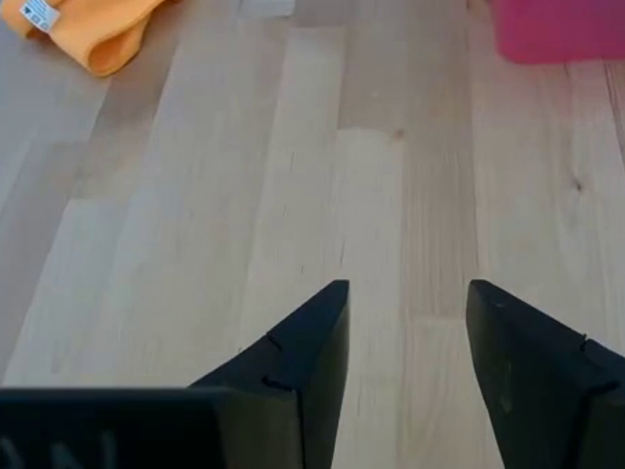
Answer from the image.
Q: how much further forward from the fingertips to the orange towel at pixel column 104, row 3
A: approximately 30.1 cm
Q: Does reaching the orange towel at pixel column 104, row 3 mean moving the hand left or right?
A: left
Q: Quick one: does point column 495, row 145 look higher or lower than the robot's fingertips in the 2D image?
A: higher
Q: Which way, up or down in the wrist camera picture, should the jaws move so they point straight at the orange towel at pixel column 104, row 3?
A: up
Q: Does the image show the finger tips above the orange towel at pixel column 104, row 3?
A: no
